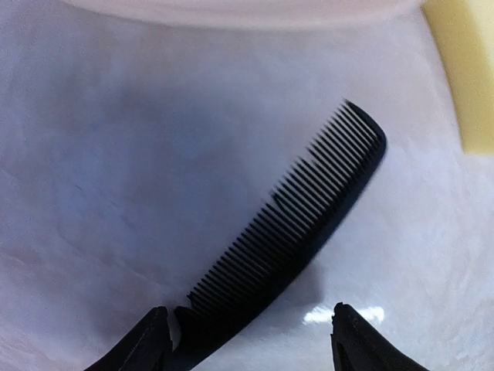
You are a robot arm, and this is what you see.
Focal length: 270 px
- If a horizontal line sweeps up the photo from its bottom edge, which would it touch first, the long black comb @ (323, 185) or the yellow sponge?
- the long black comb
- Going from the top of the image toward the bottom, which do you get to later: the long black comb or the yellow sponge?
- the long black comb
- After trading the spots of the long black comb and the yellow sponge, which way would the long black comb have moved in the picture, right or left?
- right
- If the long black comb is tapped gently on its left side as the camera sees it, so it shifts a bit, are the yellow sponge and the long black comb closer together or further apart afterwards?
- closer together
